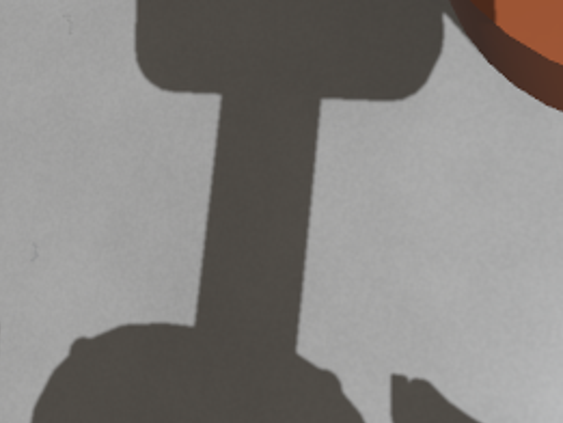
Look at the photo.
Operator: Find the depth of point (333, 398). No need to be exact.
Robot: Approximately 15 centimeters.
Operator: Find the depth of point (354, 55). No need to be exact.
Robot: Approximately 15 centimeters.
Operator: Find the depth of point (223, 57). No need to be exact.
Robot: Approximately 15 centimeters.
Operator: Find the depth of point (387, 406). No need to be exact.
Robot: Approximately 14 centimeters.
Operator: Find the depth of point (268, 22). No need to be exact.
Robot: Approximately 15 centimeters.
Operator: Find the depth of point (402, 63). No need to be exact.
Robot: Approximately 14 centimeters.
